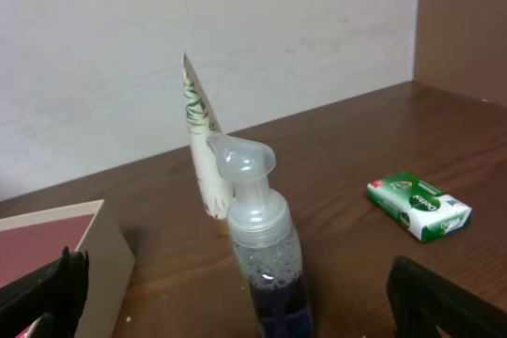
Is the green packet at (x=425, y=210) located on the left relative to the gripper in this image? No.
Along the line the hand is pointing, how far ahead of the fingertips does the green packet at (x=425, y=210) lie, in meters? 0.182 m.
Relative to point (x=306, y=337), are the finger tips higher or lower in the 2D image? Higher.
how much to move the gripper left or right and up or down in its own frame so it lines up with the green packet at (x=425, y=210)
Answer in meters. 0.185 m right and 0.091 m down.
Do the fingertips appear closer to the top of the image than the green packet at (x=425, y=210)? No.
